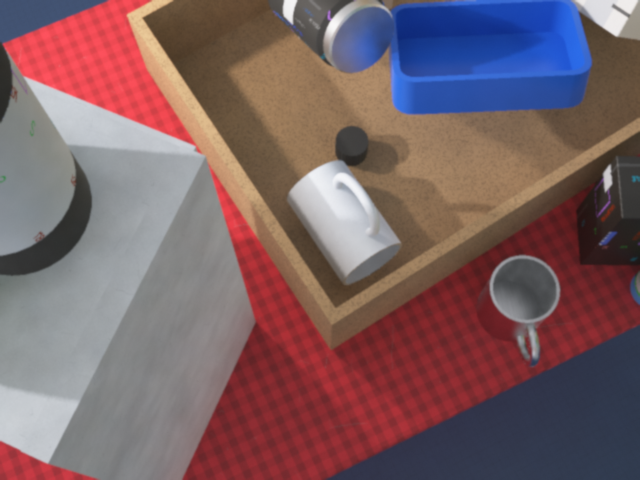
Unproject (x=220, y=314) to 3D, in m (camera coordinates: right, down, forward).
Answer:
(-0.087, 0.065, 0.820)

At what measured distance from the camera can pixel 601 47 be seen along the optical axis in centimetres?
111.3

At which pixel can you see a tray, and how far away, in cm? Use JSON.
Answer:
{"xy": [487, 50], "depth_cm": 101.0}

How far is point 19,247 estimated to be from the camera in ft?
1.709

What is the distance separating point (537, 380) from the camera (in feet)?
6.168

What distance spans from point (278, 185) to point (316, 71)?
0.493 feet

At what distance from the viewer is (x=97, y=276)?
1.843ft

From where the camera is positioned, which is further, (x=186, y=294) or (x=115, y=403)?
(x=186, y=294)

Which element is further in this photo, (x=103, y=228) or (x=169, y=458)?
(x=169, y=458)

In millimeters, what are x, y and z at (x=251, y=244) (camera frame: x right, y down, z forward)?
(-76, 5, 1041)

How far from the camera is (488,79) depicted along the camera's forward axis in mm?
924

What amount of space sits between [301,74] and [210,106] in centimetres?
11.3

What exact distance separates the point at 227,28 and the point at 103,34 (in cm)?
15.0

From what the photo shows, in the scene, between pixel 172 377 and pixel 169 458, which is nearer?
pixel 172 377

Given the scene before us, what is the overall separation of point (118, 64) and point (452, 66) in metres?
0.397

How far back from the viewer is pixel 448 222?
104.5 centimetres

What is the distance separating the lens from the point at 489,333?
1.006 meters

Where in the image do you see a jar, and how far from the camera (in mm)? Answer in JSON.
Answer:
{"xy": [340, 29], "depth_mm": 916}

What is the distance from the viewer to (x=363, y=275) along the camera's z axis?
40.26 inches
